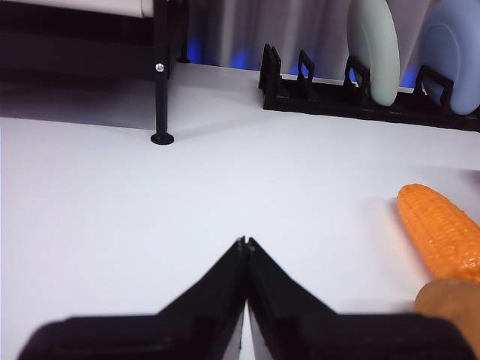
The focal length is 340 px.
Q1. Give the distance from the end effector fingertips to the orange corn. Report lengths in millimeters. Answer in a sentence.
A1. Right now, the orange corn is 209 millimetres from the gripper tips.

